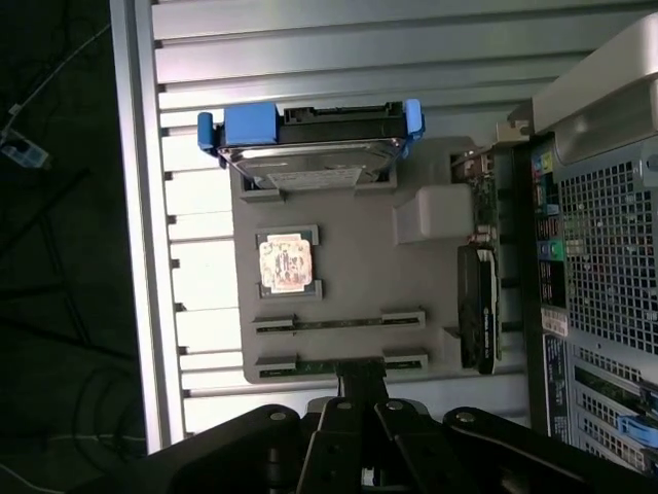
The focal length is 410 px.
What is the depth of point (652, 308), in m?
0.225
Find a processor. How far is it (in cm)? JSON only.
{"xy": [285, 262], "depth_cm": 33.9}
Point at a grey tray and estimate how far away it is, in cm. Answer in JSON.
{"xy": [350, 237], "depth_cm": 35.0}
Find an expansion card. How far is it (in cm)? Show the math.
Position in the image: (479, 309)
Endpoints: (473, 158), (483, 373)
Span in the image = sqrt((483 - 473)**2 + (373 - 158)**2) = 215 px
True span ~ 15.4 cm
Distance = focal length * true span / span in the image = 410 * 15.4 / 215 = 29.4 cm
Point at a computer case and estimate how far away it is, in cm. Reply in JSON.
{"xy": [607, 258], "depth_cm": 26.0}
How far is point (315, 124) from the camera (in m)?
0.206
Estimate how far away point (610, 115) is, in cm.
24.7
